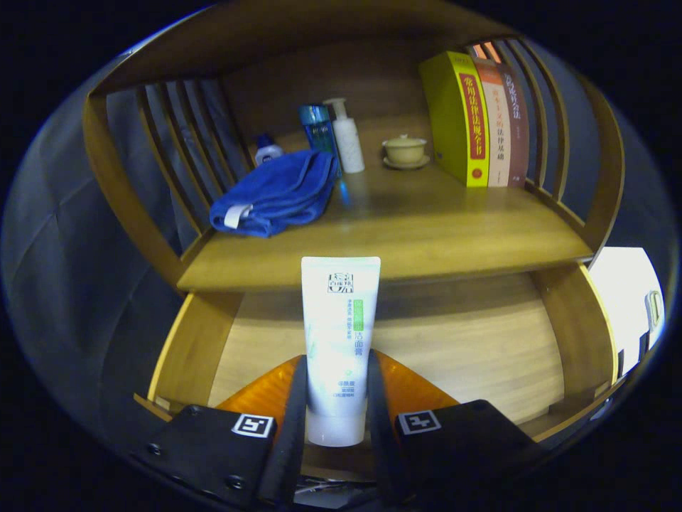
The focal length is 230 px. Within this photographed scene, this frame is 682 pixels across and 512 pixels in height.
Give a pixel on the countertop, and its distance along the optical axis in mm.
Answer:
(417,235), 245 mm

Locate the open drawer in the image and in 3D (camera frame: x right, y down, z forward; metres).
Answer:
(466, 348), at (0.163, 0.135, 0.246)

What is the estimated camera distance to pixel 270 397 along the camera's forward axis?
8.2 cm

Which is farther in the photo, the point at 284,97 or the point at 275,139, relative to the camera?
the point at 275,139

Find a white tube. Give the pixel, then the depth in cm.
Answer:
[340,342], 11.2 cm

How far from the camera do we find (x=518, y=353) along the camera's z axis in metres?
0.212

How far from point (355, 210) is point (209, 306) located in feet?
0.879

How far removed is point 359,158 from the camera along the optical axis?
1.396ft

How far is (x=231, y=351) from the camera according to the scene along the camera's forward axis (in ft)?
1.003

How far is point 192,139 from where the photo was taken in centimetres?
28.9

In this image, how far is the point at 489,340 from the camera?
0.244 metres

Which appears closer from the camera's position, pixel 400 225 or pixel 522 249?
pixel 522 249

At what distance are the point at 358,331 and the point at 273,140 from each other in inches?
18.87

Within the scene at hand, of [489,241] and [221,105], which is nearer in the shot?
[489,241]

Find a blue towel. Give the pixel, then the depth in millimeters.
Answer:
(274, 193), 288 millimeters

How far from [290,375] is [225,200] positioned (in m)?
0.302

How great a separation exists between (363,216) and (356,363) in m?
0.224

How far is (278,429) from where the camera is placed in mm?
58

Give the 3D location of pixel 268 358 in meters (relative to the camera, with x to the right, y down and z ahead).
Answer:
(-0.104, 0.167, 0.290)

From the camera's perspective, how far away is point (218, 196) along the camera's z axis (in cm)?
37.2

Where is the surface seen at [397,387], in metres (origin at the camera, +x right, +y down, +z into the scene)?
(0.027, 0.070, 0.090)
